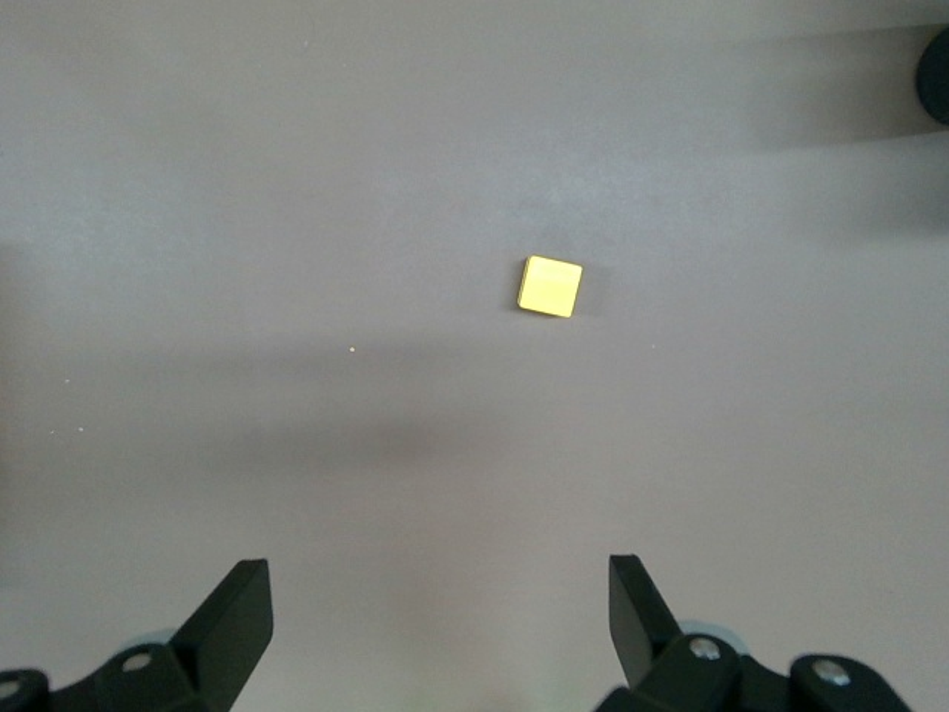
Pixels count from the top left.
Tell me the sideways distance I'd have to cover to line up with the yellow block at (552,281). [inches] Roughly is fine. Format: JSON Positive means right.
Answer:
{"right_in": 3}
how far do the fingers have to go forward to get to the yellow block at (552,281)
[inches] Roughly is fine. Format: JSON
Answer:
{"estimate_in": 16}
